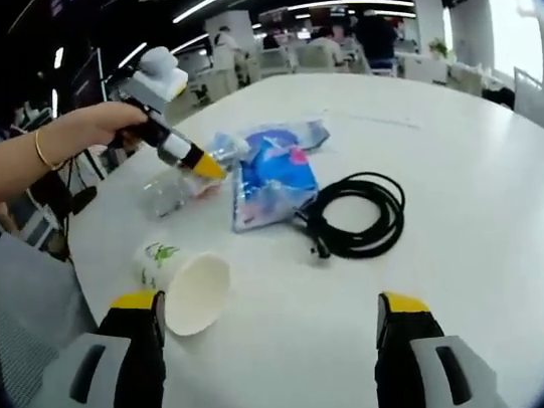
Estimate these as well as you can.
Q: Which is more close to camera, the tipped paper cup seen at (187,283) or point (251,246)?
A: the tipped paper cup seen at (187,283)
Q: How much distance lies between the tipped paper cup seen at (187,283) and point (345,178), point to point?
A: roughly 21.0 centimetres
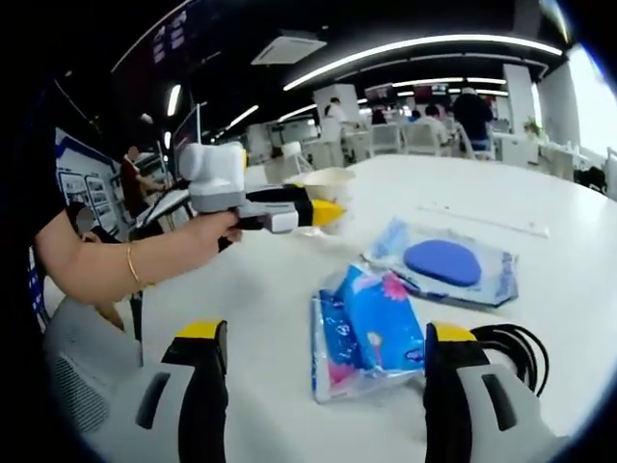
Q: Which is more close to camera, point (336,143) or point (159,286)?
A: point (159,286)
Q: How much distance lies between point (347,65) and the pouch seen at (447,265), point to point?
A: roughly 563.5 centimetres
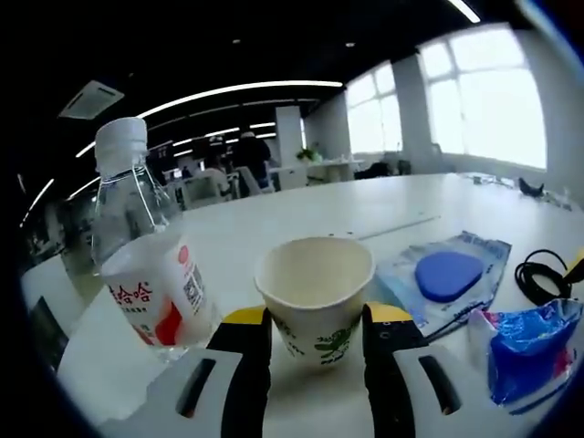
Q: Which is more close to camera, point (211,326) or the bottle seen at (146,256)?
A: the bottle seen at (146,256)
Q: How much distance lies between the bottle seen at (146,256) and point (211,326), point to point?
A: roughly 5.4 centimetres
